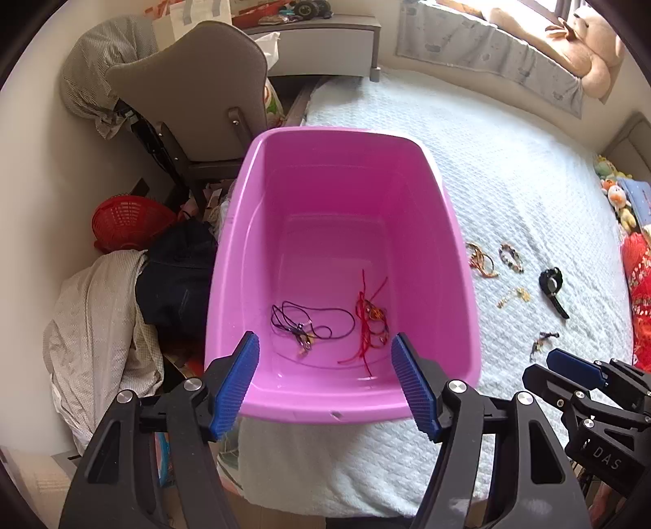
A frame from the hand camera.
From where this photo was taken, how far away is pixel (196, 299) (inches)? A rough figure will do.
22
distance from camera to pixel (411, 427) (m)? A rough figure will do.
0.32
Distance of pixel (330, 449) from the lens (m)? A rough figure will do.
0.31
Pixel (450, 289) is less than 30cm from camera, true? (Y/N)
Y
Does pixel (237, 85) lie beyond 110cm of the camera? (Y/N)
N
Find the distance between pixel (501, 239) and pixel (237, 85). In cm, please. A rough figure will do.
71
